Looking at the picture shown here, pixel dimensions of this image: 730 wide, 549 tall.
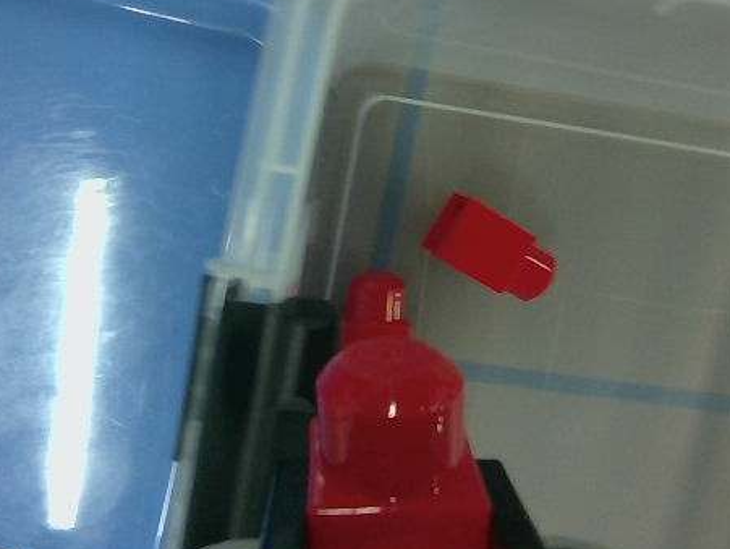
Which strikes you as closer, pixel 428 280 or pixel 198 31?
pixel 198 31

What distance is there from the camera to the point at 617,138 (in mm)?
373

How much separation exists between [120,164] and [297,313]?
0.192 meters

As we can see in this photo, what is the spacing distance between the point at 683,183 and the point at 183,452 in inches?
11.41

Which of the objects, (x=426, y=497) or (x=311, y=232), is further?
(x=311, y=232)

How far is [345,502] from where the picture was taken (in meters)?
0.132

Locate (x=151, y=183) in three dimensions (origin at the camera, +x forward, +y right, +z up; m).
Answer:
(0.352, -0.102, 0.043)

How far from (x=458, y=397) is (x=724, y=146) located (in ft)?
0.997

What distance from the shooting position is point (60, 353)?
1.187 feet

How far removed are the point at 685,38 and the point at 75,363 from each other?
298 millimetres

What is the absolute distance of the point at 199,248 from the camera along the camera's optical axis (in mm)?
362

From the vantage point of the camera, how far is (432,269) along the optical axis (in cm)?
37.5

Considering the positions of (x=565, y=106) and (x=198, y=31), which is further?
(x=565, y=106)

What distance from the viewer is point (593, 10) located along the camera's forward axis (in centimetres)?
21.9

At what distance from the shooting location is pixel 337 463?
0.138 meters

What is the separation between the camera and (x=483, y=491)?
0.444 ft

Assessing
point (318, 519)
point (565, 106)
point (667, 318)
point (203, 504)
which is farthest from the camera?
point (667, 318)

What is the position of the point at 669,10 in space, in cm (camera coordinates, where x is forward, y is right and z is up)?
(20.8, 8.4, 7.3)

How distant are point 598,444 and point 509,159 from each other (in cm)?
15.8

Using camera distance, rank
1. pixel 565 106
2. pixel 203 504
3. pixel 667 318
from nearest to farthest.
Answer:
pixel 203 504 < pixel 565 106 < pixel 667 318

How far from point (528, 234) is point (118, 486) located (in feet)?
0.777

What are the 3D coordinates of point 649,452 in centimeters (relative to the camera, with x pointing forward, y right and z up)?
(41.0, 15.0, -9.4)

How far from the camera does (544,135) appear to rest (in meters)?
0.369
